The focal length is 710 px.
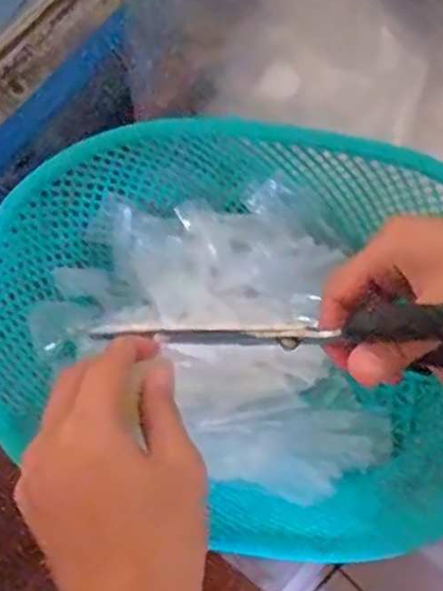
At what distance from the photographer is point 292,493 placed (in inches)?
15.67

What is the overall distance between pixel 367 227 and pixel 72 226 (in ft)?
0.59

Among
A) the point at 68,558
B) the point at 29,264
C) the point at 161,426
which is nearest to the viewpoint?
the point at 68,558

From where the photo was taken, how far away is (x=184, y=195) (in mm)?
440

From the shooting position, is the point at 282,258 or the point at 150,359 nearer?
the point at 150,359

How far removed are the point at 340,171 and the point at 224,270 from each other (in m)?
0.09

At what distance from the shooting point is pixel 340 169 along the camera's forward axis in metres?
0.42

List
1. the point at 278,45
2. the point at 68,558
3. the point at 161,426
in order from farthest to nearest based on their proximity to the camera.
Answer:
the point at 278,45, the point at 161,426, the point at 68,558

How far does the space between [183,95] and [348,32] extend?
11.9 cm

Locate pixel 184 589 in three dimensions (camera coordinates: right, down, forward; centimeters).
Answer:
(-1.6, 12.2, 29.3)

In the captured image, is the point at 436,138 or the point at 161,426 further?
the point at 436,138

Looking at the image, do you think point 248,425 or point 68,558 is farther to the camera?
point 248,425

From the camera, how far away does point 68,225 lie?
1.412ft

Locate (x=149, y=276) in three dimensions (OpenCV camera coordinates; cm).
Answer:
(-4.5, -1.2, 44.8)

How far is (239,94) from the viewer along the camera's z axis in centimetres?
48.6

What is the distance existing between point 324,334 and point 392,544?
0.12 metres

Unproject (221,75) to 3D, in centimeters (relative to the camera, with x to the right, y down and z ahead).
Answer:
(0.0, -14.6, 48.5)

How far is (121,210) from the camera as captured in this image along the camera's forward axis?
43.9cm

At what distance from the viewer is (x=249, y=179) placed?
43.6 centimetres

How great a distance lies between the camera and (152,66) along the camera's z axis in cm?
48.7

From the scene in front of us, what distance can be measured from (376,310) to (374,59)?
0.19 m

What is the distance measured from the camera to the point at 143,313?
44.8cm

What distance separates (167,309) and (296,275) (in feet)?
0.28
